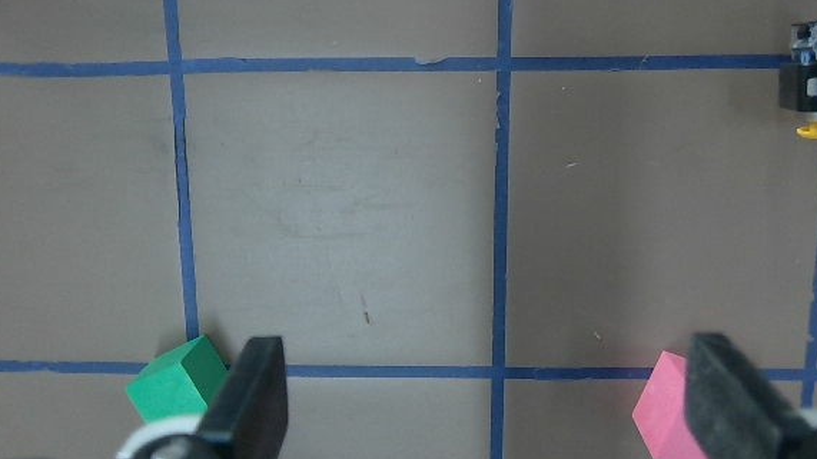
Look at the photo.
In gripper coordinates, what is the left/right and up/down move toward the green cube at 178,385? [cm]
20.3 centimeters left, 16.7 centimeters down.
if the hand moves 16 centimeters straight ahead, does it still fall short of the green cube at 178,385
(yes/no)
Yes.
